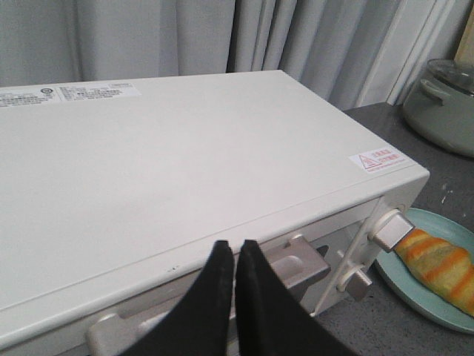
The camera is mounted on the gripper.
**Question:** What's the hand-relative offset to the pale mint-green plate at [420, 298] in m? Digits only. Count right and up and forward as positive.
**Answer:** (0.222, -0.233, 0.255)

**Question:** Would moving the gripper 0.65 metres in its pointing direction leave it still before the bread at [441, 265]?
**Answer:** no

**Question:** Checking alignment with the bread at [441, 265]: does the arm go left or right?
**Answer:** right

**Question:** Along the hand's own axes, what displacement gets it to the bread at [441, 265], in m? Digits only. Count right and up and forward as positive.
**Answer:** (0.251, -0.200, 0.274)

